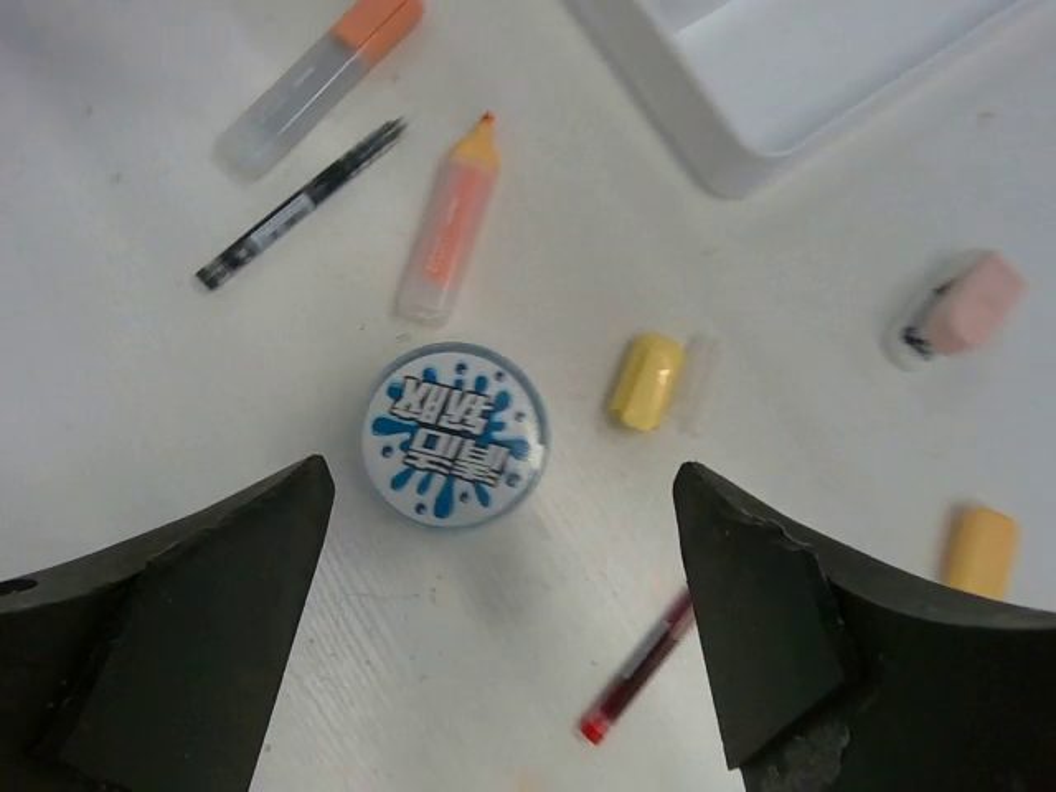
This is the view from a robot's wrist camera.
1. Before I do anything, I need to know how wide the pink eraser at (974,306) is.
Just about 2.9 centimetres.
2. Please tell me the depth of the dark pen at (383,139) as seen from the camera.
It's 29.1 centimetres away.
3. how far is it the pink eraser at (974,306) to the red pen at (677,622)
Best guess: 19.1 centimetres.
